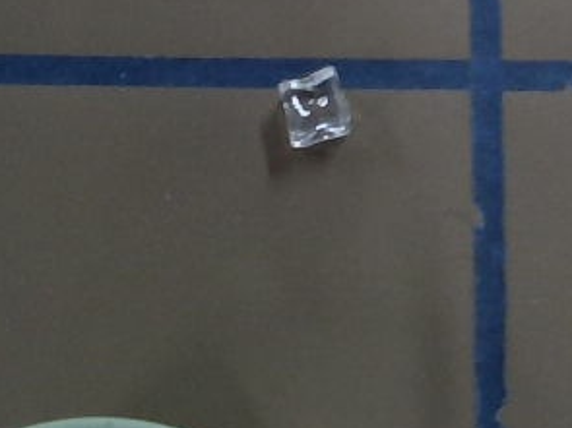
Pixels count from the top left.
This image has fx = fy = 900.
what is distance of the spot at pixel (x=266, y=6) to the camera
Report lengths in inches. 11.1
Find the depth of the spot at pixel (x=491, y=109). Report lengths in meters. 0.276
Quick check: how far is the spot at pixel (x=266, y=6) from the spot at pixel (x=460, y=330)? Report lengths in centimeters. 11.7
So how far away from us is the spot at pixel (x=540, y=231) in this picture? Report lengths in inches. 10.7
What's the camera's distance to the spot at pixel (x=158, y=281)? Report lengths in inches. 10.9
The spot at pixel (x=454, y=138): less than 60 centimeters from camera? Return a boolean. True
